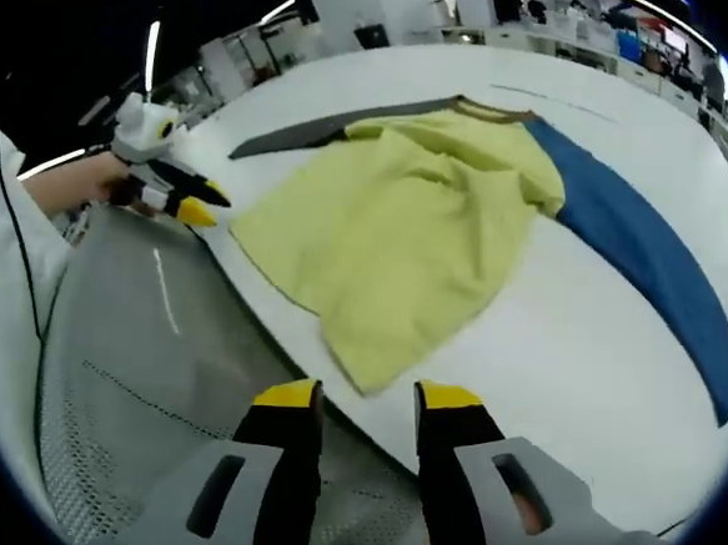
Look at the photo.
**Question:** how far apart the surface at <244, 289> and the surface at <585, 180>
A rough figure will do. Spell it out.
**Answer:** thirty-six centimetres

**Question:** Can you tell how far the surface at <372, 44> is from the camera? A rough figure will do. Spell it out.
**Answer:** one hundred seventy-four centimetres

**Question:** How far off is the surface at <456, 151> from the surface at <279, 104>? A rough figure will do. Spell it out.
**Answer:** seventy centimetres

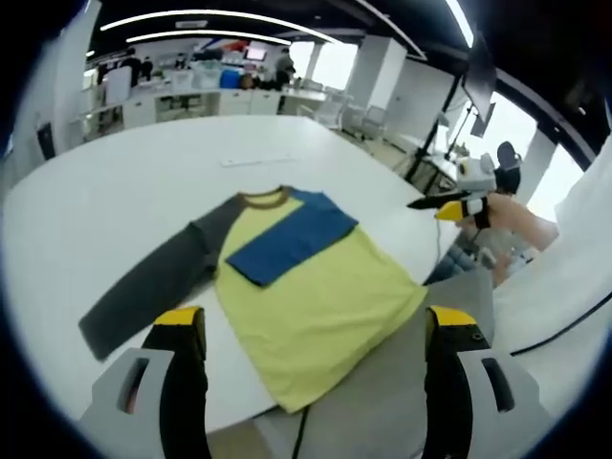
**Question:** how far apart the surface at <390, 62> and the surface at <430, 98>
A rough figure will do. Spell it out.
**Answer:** one hundred thirty-one centimetres

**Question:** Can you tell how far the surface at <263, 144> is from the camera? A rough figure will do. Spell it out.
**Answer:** seventy-three centimetres

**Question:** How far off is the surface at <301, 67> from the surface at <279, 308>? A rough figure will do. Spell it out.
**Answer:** six hundred seventy-five centimetres

